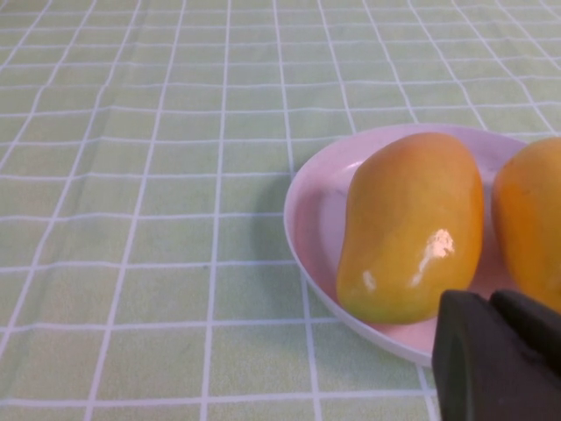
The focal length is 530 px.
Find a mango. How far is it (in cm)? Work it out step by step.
Location: (414, 237)
Edges: (346, 219), (482, 238)
Apparent span = sqrt((482 - 346)**2 + (238 - 219)**2) = 137 px
True span ~ 6.3 cm
Depth = focal length * true span / apparent span = 530 * 6.3 / 137 = 24.4 cm
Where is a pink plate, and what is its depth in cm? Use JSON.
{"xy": [316, 196], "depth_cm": 32.8}
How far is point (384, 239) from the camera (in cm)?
23.3
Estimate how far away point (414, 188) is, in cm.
24.5
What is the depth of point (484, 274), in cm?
28.3
